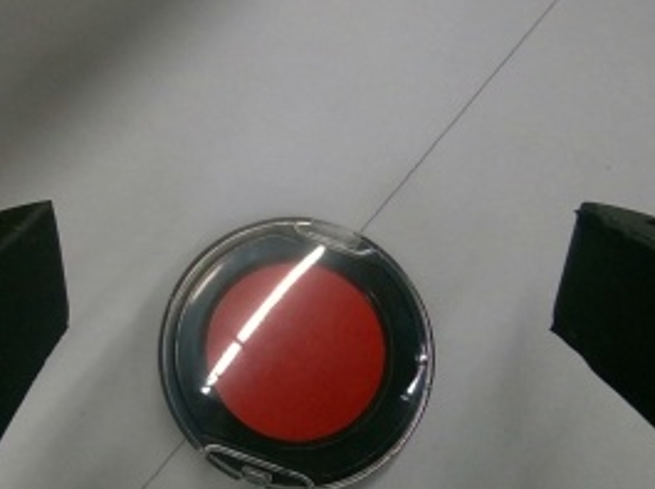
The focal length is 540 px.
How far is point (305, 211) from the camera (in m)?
0.14
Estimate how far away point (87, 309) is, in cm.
12.8
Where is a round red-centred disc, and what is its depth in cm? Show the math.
Position in the image: (297, 342)
Opposite edges: (295, 263), (295, 440)
Apparent span = 440 - 263 = 177 px
Physical span ≈ 4.0 cm
Distance from the camera = focal length * physical span / apparent span = 540 * 4.0 / 177 = 12.2 cm
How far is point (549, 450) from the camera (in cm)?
12.5
